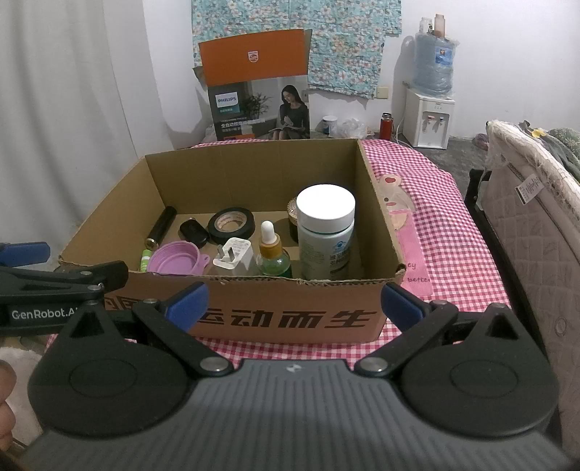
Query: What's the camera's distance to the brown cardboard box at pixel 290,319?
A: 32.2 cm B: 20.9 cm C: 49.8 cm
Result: B
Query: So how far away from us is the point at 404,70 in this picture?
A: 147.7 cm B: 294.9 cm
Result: A
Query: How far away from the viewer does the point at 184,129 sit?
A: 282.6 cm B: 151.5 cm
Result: B
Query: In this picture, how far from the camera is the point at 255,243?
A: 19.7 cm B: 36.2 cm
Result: B
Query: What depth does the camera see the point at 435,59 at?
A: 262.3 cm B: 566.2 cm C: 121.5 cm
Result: C
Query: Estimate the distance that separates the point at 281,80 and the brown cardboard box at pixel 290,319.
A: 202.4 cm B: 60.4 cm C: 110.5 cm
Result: C
